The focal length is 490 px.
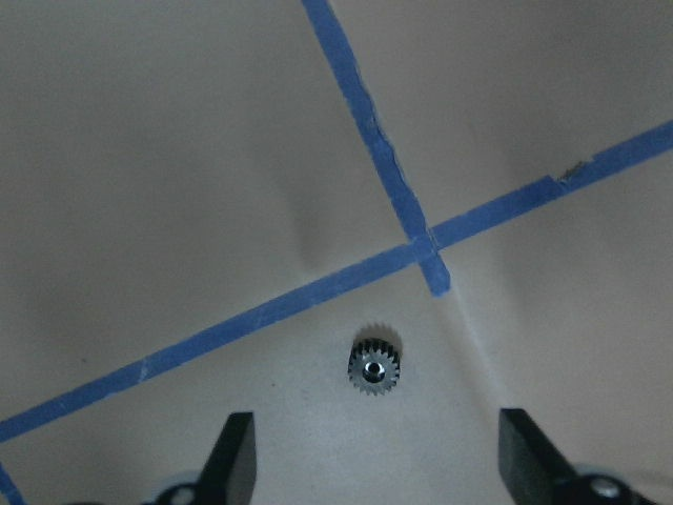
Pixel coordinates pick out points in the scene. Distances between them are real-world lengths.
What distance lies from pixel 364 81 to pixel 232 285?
0.330 feet

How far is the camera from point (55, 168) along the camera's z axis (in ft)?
0.682

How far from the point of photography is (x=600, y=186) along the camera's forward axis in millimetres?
187

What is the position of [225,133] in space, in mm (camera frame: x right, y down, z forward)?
(-47, -47, 197)

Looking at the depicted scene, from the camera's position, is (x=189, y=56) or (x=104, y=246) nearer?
(x=189, y=56)

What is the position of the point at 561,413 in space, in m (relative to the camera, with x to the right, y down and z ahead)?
(0.094, 0.071, 0.208)

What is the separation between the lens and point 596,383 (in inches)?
8.03

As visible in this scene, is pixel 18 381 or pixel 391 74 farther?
pixel 18 381

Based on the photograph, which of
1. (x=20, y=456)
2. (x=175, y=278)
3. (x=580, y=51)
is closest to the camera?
(x=580, y=51)

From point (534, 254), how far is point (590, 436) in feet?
0.280

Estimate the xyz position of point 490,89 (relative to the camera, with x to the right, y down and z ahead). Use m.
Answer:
(0.056, -0.060, 0.183)

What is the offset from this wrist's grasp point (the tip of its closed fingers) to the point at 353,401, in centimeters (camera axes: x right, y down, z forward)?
(-0.6, 0.8, 5.7)

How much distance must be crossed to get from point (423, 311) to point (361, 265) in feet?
0.107

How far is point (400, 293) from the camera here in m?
0.204

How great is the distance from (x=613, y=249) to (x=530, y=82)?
2.88 inches

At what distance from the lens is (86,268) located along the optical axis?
0.216m

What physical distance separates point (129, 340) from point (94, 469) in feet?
0.243

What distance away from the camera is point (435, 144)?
0.622 feet

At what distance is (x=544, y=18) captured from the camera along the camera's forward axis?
17.6 cm

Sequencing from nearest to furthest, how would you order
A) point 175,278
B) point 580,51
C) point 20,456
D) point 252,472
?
point 252,472 < point 580,51 < point 175,278 < point 20,456

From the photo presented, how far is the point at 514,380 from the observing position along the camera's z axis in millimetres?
207

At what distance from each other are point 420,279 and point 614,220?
79 mm

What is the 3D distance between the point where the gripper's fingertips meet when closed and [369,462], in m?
0.073

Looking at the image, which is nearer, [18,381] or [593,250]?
[593,250]

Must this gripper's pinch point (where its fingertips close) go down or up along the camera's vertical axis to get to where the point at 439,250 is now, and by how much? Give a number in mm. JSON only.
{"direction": "up", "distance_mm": 59}

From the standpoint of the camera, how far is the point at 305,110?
0.629 feet

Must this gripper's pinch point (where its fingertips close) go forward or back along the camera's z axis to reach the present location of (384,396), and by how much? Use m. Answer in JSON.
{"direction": "forward", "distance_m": 0.055}
